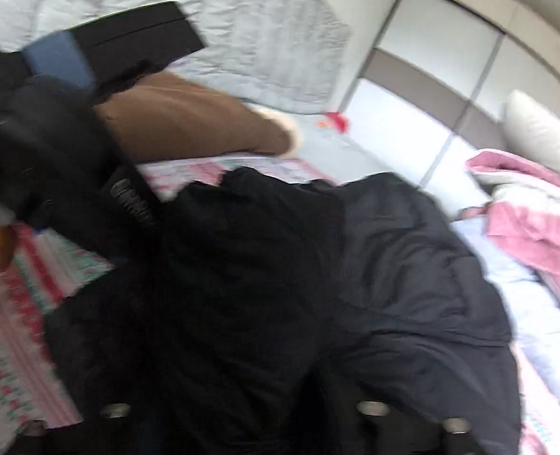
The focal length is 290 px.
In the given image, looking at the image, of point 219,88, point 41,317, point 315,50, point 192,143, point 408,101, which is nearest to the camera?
point 41,317

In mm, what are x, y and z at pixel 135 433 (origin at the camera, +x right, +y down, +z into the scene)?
(-39, 56, 59)

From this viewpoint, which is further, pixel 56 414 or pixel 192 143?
pixel 192 143

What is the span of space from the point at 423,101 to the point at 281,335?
238.8 cm

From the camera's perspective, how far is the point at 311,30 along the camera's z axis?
114.6 centimetres

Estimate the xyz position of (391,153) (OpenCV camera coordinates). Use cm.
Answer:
(86.8, -59.0, 213.5)

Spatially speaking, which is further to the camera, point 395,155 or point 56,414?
point 395,155

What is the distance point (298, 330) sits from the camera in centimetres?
9.5

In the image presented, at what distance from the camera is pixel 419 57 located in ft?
6.078

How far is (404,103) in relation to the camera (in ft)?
6.613

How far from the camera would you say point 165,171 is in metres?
0.373

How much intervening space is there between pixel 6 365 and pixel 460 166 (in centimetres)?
237.8

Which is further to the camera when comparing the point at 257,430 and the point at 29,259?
the point at 29,259

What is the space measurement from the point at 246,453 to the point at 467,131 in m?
2.362

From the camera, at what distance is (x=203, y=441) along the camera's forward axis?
0.242ft

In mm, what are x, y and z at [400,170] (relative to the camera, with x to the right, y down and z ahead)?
(927, -463, 2113)

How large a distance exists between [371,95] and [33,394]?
8.261 ft

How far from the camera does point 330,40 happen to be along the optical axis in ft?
4.374

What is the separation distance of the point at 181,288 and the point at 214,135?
40.0cm

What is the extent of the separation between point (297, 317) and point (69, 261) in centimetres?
23.1

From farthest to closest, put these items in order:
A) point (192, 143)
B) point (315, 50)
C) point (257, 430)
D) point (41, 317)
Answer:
point (315, 50) > point (192, 143) > point (41, 317) > point (257, 430)

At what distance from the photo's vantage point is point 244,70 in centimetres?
91.0

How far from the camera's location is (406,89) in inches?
78.05
